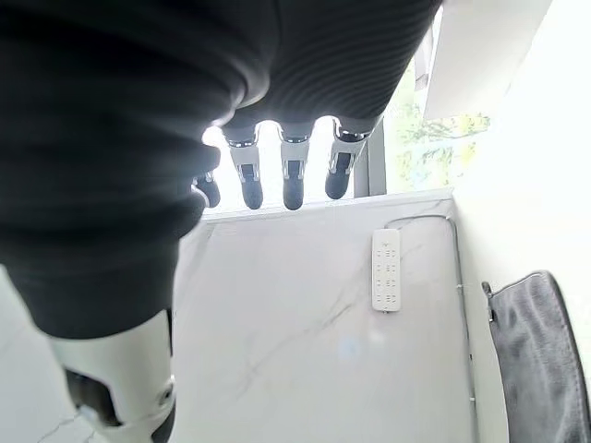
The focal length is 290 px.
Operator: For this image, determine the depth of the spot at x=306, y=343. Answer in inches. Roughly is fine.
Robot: Roughly 31in.
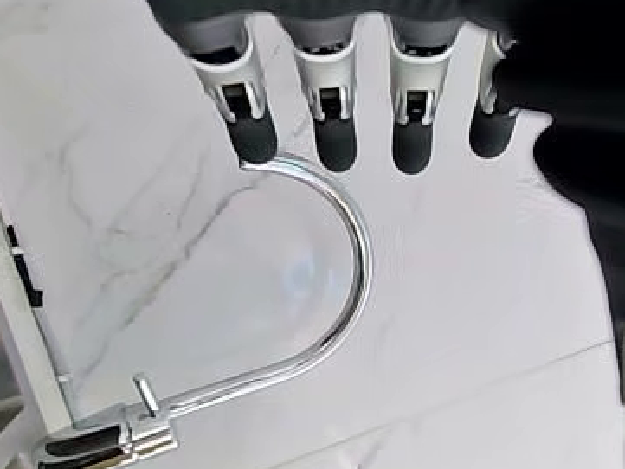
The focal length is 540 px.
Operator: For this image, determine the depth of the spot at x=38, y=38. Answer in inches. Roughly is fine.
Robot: Roughly 22in.
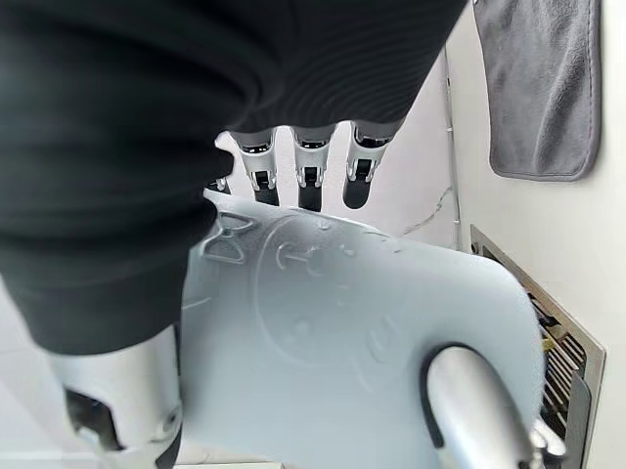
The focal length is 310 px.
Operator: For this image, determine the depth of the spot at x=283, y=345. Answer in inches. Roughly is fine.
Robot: Roughly 3in.
